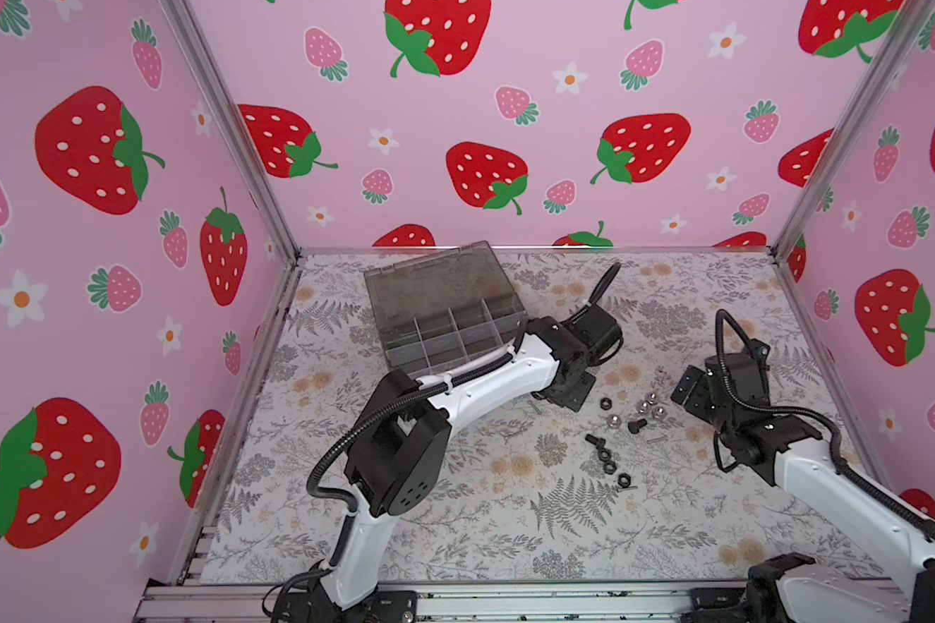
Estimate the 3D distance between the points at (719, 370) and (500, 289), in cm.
56.1
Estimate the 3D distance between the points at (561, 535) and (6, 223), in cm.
83.2
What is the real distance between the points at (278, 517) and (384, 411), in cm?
48.6
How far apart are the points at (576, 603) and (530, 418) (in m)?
0.31
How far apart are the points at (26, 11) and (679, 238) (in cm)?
118.3
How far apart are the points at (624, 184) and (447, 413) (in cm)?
78.6
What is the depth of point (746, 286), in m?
1.18
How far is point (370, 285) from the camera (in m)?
1.16
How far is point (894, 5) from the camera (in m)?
0.85
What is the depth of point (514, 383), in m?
0.59
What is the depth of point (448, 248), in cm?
126.3
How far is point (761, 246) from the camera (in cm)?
126.4
